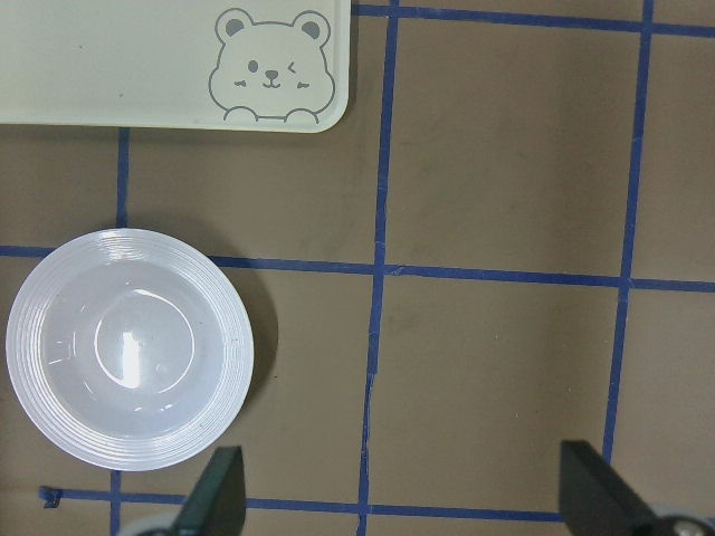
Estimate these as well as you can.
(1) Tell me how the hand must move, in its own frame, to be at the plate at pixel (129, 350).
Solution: left by 23.5 cm, down by 5.1 cm, forward by 33.2 cm
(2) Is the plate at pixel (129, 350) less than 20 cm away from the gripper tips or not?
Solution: no
